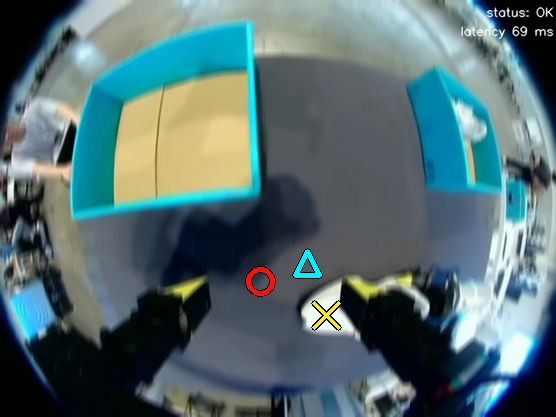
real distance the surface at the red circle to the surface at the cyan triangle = 10.0 cm.
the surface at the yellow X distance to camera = 29.6 cm.
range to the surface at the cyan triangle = 34.6 cm.
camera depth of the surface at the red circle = 34.4 cm.
